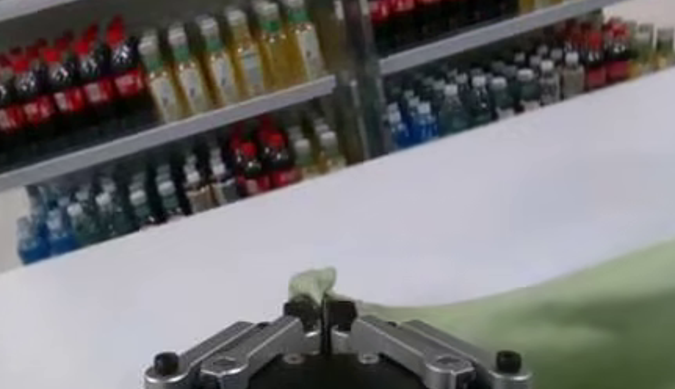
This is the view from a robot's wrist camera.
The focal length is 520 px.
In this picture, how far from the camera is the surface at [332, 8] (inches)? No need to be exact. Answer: 44
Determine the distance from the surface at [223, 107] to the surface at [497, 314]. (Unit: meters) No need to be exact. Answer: 1.00
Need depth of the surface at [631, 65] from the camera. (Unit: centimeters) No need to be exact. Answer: 147
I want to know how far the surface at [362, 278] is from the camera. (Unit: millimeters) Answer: 408
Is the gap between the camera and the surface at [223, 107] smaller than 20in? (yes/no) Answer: no
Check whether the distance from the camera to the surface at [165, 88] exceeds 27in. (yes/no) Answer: yes
